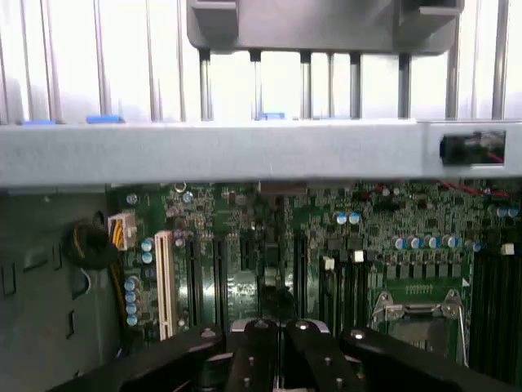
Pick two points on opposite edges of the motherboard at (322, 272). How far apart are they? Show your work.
True span ≈ 27.6 cm
Edges: (126, 275), (475, 271)
Span in pixels = √((475 − 126)² + (275 − 271)²) = 349 px
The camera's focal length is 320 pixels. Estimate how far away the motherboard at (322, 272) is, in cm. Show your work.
Depth = focal length × true span / span in pixels = 320 × 27.6 / 349 = 25.3 cm
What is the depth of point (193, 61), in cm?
25.0
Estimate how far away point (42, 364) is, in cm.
16.3
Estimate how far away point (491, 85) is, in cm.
26.0
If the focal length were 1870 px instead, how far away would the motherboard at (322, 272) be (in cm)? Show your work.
Depth = focal length × true span / span in pixels = 1870 × 27.6 / 349 = 147.9 cm
